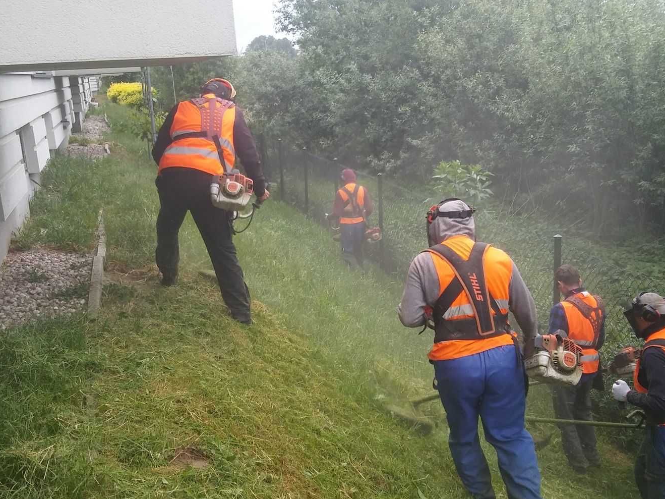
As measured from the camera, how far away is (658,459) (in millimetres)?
4744

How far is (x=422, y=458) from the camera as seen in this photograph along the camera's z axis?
15.2ft

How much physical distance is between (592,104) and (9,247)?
896cm

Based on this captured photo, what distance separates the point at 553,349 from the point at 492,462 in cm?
147

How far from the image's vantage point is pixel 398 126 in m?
16.4

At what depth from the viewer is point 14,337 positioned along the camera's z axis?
432 cm

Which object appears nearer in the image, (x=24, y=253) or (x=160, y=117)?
(x=24, y=253)

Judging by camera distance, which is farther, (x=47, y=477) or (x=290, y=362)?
(x=290, y=362)

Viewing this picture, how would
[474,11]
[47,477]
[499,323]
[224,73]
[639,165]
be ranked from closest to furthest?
1. [47,477]
2. [499,323]
3. [639,165]
4. [474,11]
5. [224,73]

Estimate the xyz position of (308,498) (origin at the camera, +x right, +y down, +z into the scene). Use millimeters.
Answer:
(-118, 1211, 3553)

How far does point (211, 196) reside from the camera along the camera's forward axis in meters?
5.11

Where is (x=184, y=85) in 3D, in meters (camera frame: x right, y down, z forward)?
(-3.88, -4.29, 19.29)

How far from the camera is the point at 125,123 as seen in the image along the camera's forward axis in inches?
833

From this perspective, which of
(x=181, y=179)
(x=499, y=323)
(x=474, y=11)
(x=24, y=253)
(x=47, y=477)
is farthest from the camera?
(x=474, y=11)

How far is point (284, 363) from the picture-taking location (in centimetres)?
517

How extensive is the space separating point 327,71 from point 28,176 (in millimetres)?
10058

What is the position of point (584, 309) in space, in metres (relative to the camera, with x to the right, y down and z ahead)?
(1.85, 0.44, 5.44)

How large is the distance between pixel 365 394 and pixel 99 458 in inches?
92.9

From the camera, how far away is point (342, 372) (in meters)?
5.49

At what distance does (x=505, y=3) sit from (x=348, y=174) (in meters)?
6.15

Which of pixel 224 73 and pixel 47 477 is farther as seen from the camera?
pixel 224 73

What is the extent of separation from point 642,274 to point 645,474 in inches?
173

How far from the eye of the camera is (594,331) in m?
5.47
